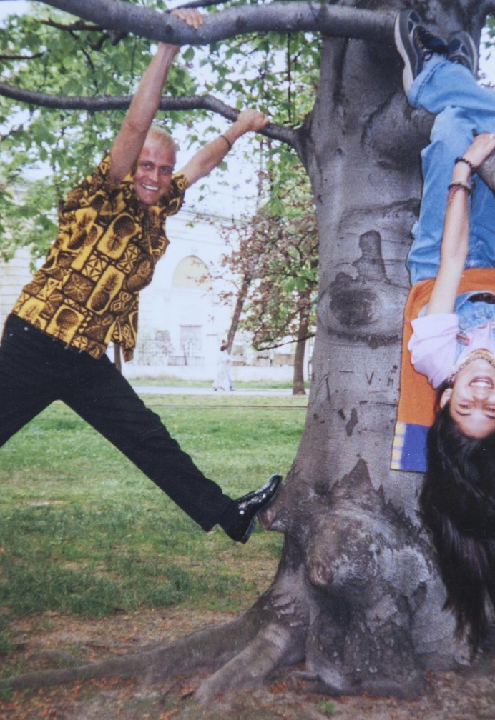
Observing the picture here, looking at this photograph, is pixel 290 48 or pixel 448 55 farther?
pixel 290 48

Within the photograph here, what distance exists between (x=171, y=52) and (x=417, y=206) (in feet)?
4.63

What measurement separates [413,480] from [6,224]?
301 inches

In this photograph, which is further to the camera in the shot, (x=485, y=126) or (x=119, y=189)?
(x=119, y=189)

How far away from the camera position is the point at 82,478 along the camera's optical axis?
9.94m

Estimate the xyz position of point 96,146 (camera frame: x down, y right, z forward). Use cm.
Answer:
(-198, -140, 734)

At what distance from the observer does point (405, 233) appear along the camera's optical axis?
3.76 meters

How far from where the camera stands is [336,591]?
3420 millimetres

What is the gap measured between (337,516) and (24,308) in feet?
5.70

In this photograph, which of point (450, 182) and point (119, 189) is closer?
point (450, 182)

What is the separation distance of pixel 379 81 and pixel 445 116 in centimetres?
113

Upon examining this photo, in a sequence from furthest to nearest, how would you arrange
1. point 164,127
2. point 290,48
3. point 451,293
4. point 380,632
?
point 164,127 → point 290,48 → point 380,632 → point 451,293

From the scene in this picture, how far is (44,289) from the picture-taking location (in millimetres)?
3694

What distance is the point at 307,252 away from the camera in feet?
53.7

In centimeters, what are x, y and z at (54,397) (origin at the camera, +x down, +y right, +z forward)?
(19, -95, 386)

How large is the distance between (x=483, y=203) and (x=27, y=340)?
6.87ft

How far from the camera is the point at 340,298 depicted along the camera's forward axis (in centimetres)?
379

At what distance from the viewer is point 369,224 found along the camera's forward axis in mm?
3769

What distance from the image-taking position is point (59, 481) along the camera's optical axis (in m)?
9.69

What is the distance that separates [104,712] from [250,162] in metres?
12.7

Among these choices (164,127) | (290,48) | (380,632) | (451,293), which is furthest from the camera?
(164,127)

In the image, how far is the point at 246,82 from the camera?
777cm

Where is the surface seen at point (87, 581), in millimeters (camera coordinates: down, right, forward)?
(1545, -1116, 5399)
